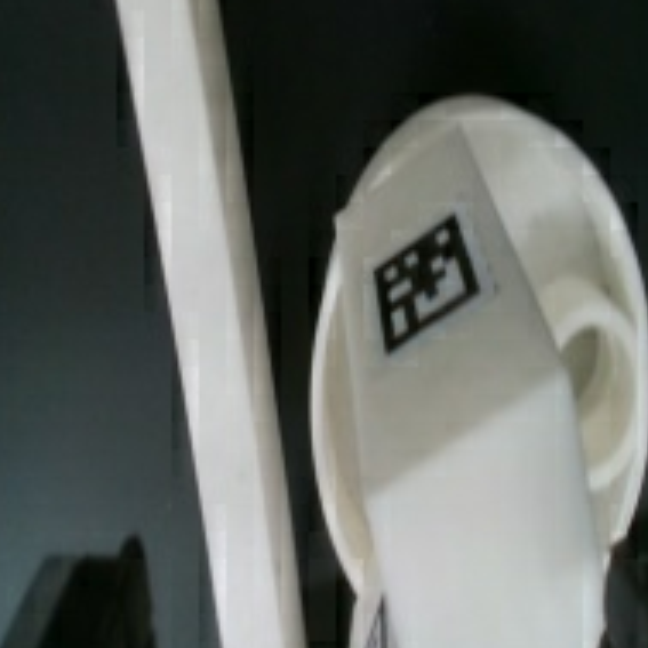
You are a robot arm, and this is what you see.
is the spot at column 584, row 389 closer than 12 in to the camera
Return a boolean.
true
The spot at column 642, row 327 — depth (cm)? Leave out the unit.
15.1
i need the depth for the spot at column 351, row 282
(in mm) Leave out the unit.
125
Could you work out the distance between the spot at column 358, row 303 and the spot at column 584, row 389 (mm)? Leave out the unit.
103
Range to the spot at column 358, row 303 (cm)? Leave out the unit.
12.0
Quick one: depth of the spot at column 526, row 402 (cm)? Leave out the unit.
8.6
